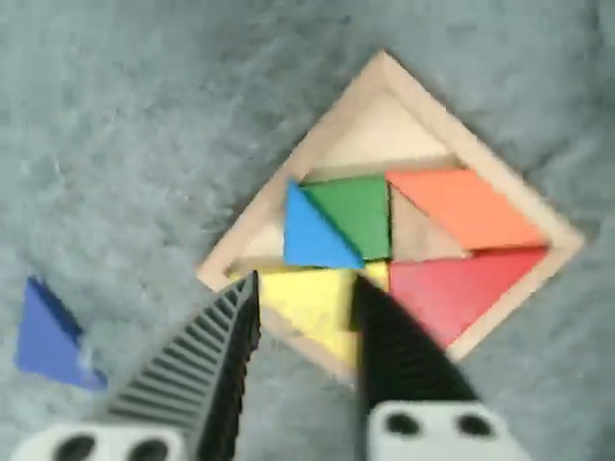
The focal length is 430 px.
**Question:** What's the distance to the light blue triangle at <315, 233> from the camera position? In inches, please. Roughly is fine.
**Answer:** 7

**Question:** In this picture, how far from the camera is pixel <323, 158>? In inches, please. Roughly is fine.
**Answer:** 7

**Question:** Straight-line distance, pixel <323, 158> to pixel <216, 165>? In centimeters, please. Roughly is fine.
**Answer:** 5

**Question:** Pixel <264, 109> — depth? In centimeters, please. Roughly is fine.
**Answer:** 18

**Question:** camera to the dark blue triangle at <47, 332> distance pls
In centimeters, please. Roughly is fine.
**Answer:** 20

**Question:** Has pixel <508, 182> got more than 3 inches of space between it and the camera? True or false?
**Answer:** true

